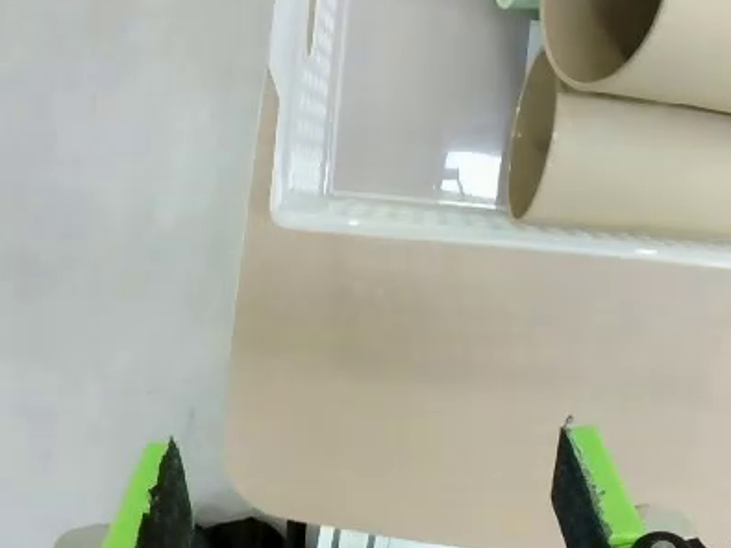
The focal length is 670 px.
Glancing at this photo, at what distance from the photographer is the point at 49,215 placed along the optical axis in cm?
128.2

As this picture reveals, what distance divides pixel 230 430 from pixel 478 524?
0.527 ft

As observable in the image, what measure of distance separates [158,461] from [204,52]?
1.209 m

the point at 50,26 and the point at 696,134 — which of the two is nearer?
the point at 696,134

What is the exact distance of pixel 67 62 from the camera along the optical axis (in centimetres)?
123.5

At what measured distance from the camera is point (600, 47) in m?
0.270

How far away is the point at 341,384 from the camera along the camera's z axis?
38.1 cm

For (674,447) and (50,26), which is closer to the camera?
(674,447)

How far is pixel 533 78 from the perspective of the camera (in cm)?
32.2

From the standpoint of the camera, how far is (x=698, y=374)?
0.362 metres

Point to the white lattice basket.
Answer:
(295,73)

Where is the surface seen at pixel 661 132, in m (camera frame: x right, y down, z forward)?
(0.126, -0.059, 0.262)

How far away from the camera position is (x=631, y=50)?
275mm

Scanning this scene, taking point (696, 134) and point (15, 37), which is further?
point (15, 37)

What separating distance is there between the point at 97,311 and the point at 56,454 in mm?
357

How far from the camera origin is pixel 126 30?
1.216 metres

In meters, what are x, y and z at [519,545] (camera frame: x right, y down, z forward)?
(0.095, 0.168, 0.384)

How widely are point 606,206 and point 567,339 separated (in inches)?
4.46
